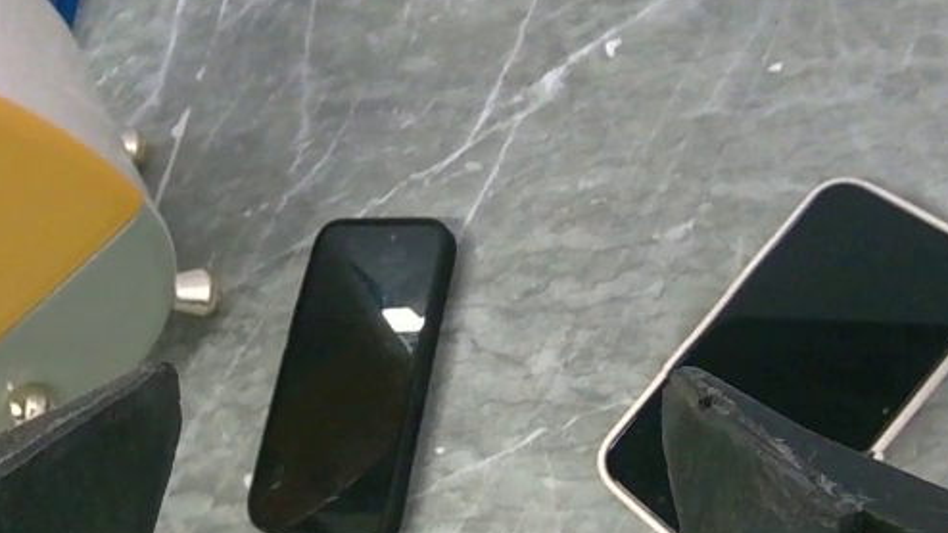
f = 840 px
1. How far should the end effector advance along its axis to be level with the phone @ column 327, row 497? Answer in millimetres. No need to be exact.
75 millimetres
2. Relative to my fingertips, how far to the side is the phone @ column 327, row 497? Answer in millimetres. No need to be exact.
48 millimetres to the left
